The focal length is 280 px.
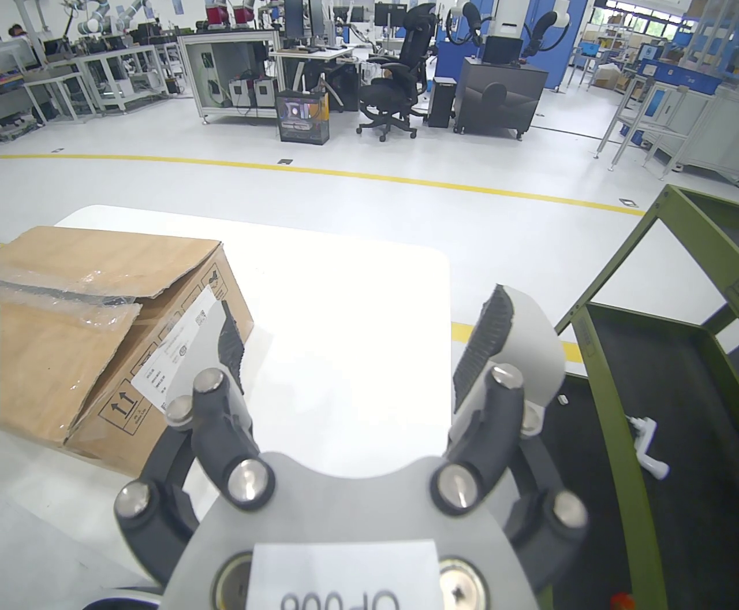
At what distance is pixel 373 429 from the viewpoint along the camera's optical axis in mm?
347

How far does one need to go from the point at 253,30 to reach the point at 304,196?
2.076 m

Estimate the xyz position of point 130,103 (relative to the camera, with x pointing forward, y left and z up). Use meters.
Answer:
(3.999, 3.556, 3.014)

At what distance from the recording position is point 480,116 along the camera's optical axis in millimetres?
2909

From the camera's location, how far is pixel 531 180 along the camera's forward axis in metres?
2.278

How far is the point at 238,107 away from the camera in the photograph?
303.3 cm

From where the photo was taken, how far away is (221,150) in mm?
2608

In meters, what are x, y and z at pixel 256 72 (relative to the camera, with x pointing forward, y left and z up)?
(3.047, 1.197, 2.588)

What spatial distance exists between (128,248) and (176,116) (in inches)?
170.80

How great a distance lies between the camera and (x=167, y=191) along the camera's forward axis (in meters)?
2.062

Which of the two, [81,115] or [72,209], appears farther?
[81,115]

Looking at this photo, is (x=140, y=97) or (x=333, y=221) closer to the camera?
(x=333, y=221)

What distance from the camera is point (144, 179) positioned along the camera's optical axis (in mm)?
2195

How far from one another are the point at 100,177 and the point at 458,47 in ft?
13.356

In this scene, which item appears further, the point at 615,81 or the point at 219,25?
the point at 615,81

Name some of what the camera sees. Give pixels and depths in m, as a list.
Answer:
- brown cardboard box (86, 312): 0.252 m
- dark green cart (646, 369): 0.600 m

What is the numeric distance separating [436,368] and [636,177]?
11.440ft

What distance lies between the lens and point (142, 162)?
8.049 ft
